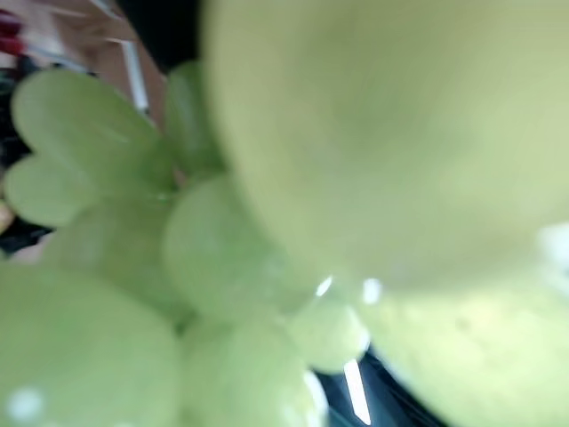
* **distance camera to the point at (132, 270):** 5.4 cm
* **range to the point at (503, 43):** 4.4 cm
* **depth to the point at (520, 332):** 6.5 cm
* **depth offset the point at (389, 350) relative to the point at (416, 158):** 2.2 cm
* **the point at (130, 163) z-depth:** 6.0 cm
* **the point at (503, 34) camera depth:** 4.3 cm
